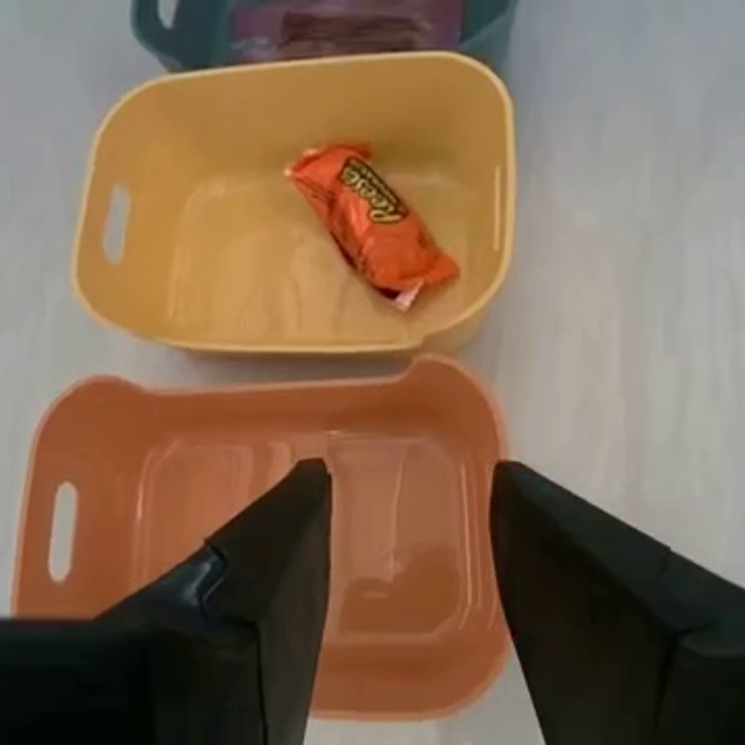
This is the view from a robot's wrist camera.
The real width of the orange-red wrapper at (394, 255) is roughly 2.9 centimetres.
Measured in 3D, the distance from the yellow plastic tray at (214, 272) to the orange-red wrapper at (394, 255) is 8.2 centimetres.
Measured end to end, the orange-red wrapper at (394, 255) is approximately 7.1 centimetres.
